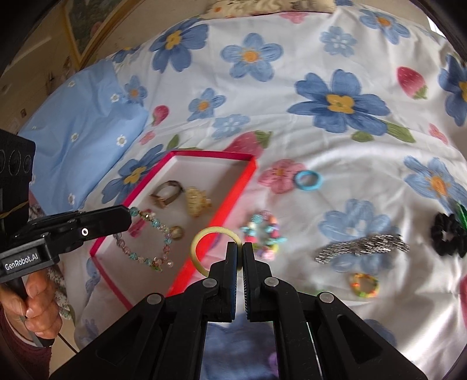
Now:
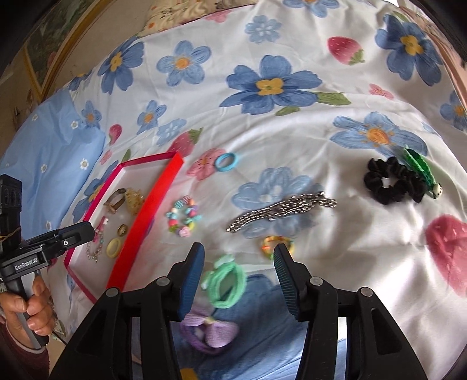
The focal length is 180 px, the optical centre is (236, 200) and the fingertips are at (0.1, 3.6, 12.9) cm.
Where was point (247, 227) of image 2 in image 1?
[335, 260]
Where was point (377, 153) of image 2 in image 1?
[440, 206]
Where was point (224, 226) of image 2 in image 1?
[312, 255]
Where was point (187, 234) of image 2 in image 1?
[271, 258]
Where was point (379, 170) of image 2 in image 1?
[443, 224]
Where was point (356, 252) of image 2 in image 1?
[420, 296]
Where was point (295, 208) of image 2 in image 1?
[378, 247]
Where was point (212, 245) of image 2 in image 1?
[300, 275]
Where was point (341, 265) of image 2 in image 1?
[408, 306]
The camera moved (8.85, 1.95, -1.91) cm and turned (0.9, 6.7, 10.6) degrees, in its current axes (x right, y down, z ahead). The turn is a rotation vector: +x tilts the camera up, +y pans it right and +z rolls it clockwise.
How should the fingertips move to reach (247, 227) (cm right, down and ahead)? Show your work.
In image 1: (335, 260)
Lens distortion: too large to triangulate
Estimated depth ≈ 20.0 cm
Right of the camera ≈ 1.1 cm
Down from the camera ≈ 3.1 cm
Offset = (right, down, depth) - fingertips = (1.1, 3.1, 20.0) - (0.1, 3.6, 12.9) = (1.0, -0.5, 7.1) cm
Would closing now pinch that exact spot? no
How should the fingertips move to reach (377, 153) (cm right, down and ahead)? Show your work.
In image 1: (440, 206)
Lens distortion: too large to triangulate
Estimated depth ≈ 18.3 cm
Right of the camera ≈ 19.0 cm
Down from the camera ≈ -6.3 cm
Offset = (right, down, depth) - fingertips = (19.0, -6.3, 18.3) - (0.1, 3.6, 12.9) = (18.9, -9.9, 5.4) cm
Would closing now pinch that exact spot? no
